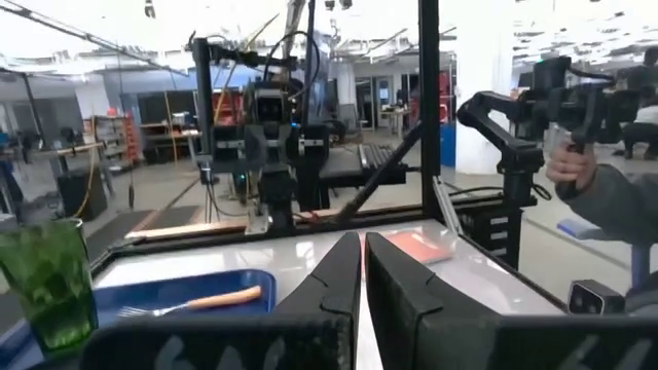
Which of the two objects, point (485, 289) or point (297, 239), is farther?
point (297, 239)

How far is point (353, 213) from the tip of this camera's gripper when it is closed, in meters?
0.928

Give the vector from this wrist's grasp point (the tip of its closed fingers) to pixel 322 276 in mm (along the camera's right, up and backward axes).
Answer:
(-12, -1, 36)

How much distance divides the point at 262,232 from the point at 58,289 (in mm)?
534

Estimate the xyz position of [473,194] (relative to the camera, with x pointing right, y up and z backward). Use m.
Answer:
(0.577, -0.025, -1.352)

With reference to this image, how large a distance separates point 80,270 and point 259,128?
35.0 cm

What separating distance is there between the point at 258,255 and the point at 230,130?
392mm

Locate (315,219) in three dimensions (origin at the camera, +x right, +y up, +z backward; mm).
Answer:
(-52, -96, -1039)

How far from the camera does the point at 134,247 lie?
929 mm

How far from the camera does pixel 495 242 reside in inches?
47.00

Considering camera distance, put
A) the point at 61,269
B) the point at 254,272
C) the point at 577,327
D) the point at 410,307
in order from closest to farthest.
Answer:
the point at 577,327 < the point at 410,307 < the point at 61,269 < the point at 254,272

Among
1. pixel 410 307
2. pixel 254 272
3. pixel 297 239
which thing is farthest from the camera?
pixel 297 239

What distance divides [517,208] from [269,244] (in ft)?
2.873

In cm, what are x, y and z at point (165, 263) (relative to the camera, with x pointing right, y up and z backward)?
(-42.1, -18.9, -83.6)

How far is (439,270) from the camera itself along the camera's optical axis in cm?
70.8

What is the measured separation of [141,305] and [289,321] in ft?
2.358

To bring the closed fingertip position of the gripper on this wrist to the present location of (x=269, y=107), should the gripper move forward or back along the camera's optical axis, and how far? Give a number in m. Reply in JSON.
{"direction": "forward", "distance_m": 0.484}

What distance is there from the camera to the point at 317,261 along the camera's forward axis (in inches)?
31.43

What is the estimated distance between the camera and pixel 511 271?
2.220ft

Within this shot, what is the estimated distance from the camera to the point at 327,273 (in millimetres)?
75

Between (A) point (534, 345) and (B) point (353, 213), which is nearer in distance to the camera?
(A) point (534, 345)

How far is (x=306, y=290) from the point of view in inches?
2.60

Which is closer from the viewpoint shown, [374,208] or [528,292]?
[528,292]

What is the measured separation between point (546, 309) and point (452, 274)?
0.178 meters

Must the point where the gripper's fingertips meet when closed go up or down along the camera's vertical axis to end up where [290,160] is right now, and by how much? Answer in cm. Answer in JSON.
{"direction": "up", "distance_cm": 6.8}

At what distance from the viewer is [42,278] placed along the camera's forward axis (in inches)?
17.95

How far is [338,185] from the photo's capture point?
1.663m
